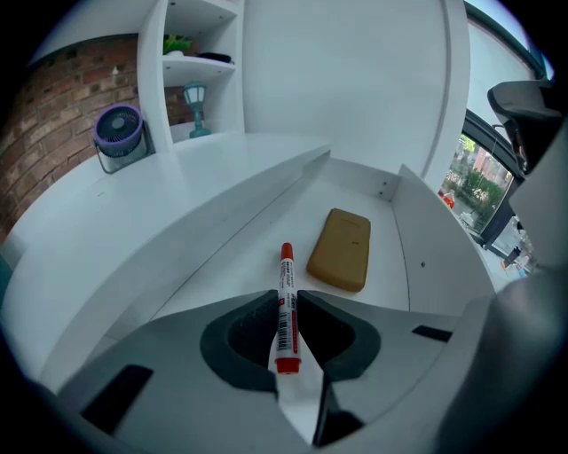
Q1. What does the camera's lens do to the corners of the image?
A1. Darkens them to black

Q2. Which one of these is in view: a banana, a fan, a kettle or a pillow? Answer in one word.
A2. Fan

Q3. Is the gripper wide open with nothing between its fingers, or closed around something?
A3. Closed around something

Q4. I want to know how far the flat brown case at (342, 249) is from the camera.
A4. 7.0 inches

